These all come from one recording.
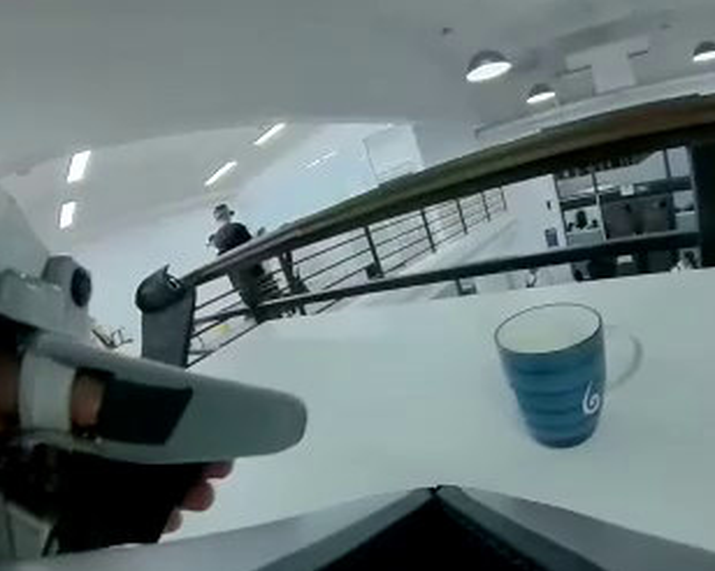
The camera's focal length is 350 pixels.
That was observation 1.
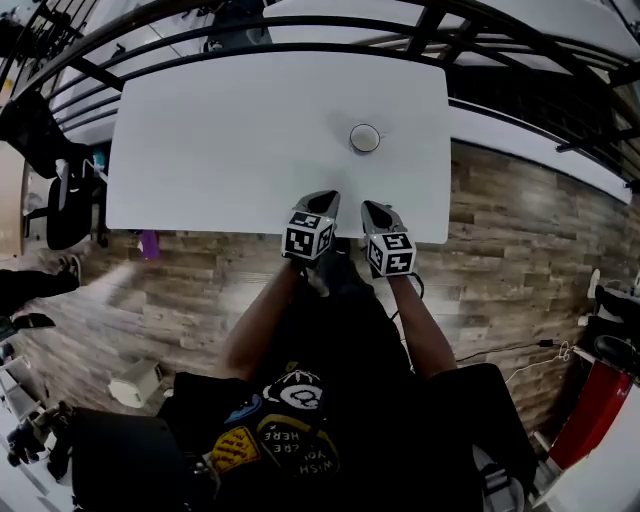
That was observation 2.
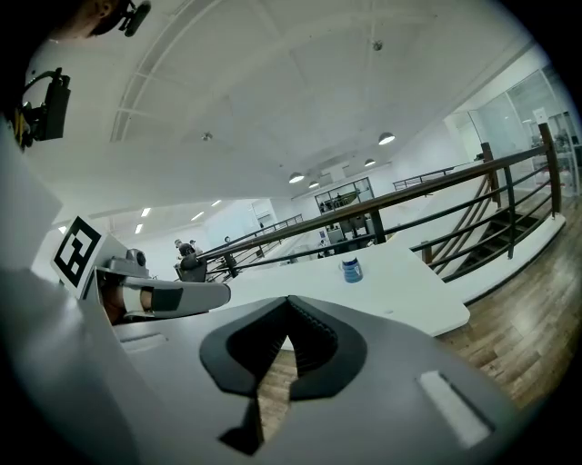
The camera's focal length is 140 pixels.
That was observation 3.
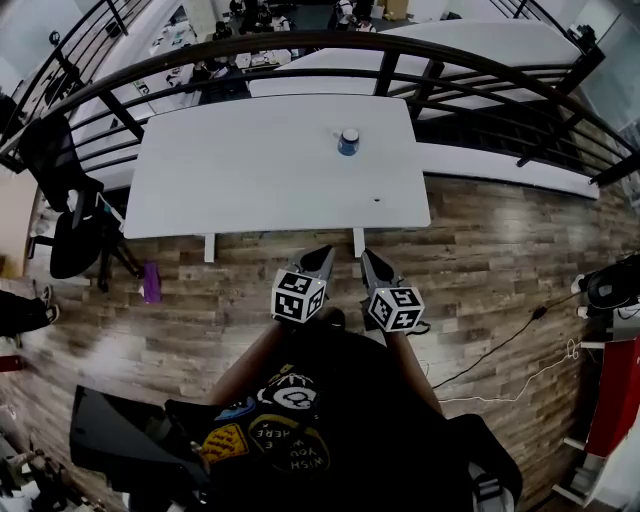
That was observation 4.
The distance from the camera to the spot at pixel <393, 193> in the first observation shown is 80 centimetres.
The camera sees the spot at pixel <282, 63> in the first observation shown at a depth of 304 centimetres.
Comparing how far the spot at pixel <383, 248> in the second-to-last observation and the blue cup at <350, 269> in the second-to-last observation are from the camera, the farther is the spot at pixel <383, 248> in the second-to-last observation.
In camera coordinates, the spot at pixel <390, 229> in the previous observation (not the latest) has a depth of 80 centimetres.
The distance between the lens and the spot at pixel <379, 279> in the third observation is 45 centimetres.
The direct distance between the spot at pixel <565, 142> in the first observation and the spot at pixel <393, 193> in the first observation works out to 39 centimetres.
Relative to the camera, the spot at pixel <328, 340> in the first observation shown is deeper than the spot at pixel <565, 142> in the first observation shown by 18 centimetres.
